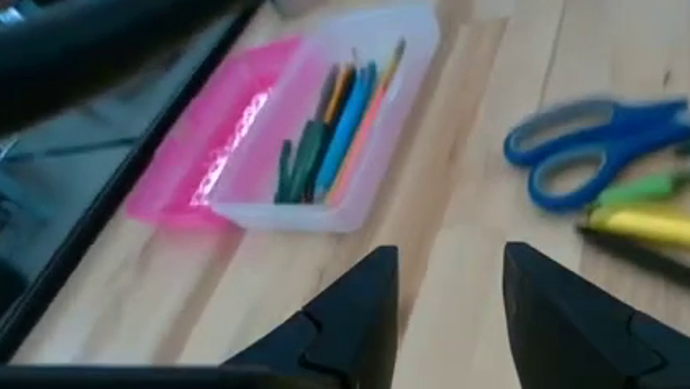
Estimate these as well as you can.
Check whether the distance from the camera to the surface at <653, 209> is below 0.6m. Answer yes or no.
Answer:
yes
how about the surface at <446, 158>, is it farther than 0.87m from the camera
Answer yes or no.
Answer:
no
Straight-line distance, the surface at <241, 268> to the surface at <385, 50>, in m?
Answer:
About 0.225m.
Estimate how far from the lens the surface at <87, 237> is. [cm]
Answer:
Maybe 56.5cm.
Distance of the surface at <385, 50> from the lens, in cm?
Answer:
Looks like 47.1cm.
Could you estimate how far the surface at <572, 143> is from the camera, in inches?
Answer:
Close to 11.3in.
